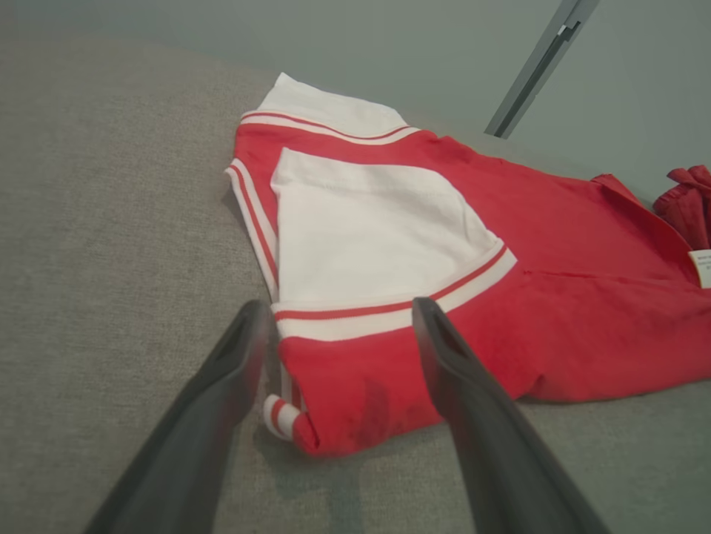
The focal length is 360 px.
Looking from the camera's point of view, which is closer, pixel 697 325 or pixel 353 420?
pixel 353 420

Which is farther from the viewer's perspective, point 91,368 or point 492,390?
point 91,368

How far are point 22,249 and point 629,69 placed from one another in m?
1.03

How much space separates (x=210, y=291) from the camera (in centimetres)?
16.4

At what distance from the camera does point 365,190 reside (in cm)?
22.0

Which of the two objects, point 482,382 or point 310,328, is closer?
point 482,382

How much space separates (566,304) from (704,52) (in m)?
0.93

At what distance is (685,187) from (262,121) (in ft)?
1.69

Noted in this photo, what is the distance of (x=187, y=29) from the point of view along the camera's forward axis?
1.915 ft

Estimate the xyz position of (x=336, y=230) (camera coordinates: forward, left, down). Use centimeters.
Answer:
(19.3, 1.0, -1.9)

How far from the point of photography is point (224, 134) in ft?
0.82

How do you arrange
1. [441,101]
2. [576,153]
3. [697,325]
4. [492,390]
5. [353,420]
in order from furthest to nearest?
[576,153], [441,101], [697,325], [353,420], [492,390]

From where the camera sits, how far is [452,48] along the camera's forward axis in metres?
0.68

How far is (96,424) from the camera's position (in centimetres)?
11.9

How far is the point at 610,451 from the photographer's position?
18.7 cm

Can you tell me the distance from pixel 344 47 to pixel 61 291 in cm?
64.6

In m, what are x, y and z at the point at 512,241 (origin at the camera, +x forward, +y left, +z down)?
(0.261, -0.111, -0.018)

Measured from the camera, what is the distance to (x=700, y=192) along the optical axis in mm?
435

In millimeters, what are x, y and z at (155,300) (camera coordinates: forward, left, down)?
(152, 86, 15)

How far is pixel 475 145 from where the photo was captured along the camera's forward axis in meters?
0.40

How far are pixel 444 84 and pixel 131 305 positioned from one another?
28.86 inches

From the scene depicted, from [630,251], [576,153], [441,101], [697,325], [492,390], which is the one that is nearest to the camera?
[492,390]

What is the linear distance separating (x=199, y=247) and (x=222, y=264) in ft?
0.05
